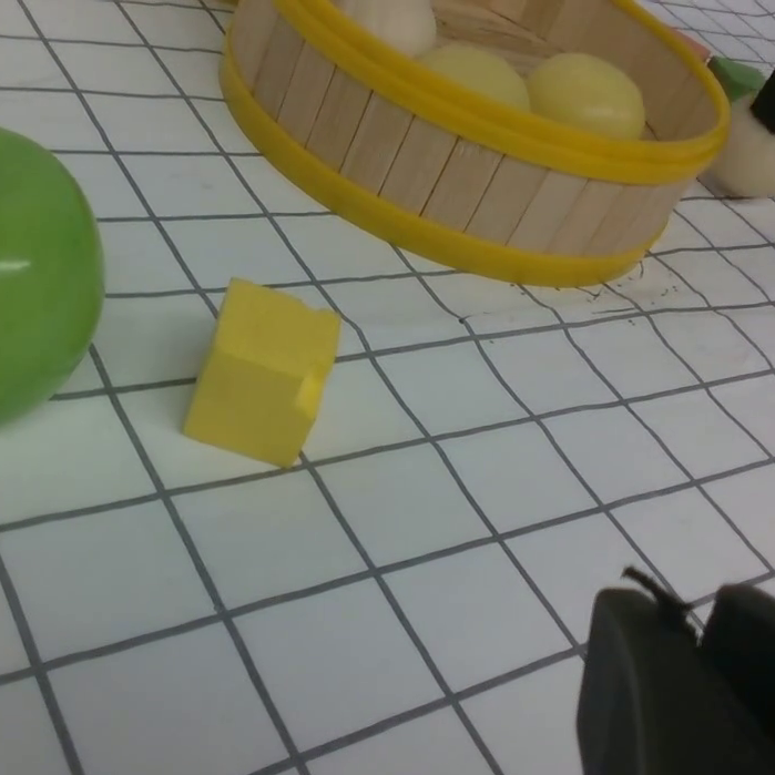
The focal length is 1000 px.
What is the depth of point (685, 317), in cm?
42.3
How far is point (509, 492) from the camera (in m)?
0.312
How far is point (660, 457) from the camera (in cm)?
35.0
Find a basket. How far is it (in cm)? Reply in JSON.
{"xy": [527, 201], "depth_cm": 37.0}
